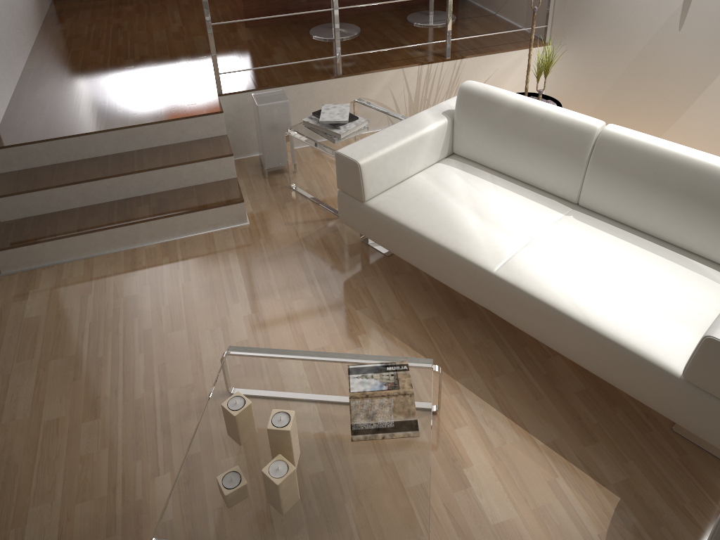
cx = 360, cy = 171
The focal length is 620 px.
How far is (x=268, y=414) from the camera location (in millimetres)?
1949

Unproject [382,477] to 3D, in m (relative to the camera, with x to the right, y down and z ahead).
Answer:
(0.06, 0.87, 1.75)

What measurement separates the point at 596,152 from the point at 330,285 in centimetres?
130

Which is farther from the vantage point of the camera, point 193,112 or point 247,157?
point 247,157

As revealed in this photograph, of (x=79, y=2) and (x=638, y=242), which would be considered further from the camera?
(x=79, y=2)

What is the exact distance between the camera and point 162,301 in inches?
110

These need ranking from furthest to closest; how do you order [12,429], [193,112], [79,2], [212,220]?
[79,2] → [193,112] → [212,220] → [12,429]

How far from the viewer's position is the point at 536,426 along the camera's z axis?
7.10ft

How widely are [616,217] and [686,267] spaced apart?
0.34 m

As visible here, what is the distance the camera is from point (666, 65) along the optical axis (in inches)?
130

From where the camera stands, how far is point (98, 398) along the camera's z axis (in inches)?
92.1

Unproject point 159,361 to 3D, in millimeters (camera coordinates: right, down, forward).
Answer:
(-809, 766, 2489)

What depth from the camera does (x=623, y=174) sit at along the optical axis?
2457 mm

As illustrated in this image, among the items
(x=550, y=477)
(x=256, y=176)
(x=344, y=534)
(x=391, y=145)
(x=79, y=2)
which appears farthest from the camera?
(x=79, y=2)

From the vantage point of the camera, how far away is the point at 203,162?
3332 mm

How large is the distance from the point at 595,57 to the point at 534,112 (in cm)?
141

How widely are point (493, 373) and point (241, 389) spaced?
972 millimetres

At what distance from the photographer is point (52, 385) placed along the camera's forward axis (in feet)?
7.87

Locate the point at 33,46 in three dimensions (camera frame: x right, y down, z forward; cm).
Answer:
(-246, -94, 463)

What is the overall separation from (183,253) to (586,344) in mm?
1951

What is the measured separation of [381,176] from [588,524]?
1507 millimetres

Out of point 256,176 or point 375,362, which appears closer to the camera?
point 375,362

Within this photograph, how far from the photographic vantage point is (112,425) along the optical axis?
2230 millimetres
